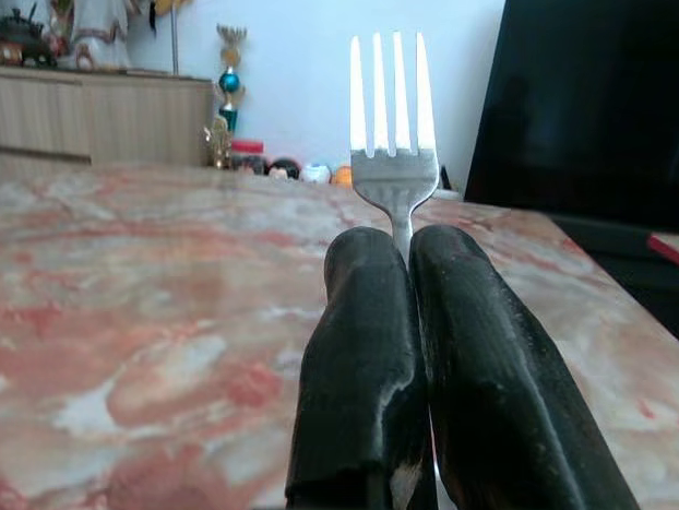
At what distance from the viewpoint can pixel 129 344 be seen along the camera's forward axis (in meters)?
0.314

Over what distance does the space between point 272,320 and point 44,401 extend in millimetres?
163

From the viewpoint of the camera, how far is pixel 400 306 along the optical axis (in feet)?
0.222

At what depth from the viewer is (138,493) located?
0.207m

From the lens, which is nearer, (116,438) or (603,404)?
(116,438)

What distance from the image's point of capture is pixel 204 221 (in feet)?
1.937

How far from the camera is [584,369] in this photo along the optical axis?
345 millimetres

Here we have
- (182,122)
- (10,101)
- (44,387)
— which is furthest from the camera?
(182,122)

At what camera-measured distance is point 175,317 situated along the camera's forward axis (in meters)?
0.354

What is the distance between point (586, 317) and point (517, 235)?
10.47 inches

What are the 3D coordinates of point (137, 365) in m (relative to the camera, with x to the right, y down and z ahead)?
(-0.136, 0.074, 0.294)

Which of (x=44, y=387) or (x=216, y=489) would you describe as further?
(x=44, y=387)

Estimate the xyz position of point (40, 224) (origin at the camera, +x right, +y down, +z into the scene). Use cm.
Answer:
(-35.8, -3.7, 52.3)

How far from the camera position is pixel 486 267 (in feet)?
0.254

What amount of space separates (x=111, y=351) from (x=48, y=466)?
9.8 cm

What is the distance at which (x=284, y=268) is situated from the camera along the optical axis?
0.469 m

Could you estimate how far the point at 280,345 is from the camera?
0.332m

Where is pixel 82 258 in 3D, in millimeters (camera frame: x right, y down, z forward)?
(-261, 3, 444)

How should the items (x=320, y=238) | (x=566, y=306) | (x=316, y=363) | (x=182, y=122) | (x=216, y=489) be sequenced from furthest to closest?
(x=182, y=122)
(x=320, y=238)
(x=566, y=306)
(x=216, y=489)
(x=316, y=363)

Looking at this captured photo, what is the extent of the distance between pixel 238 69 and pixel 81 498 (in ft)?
4.524

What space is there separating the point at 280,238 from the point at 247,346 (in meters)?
0.244

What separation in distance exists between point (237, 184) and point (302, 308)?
1.570 feet
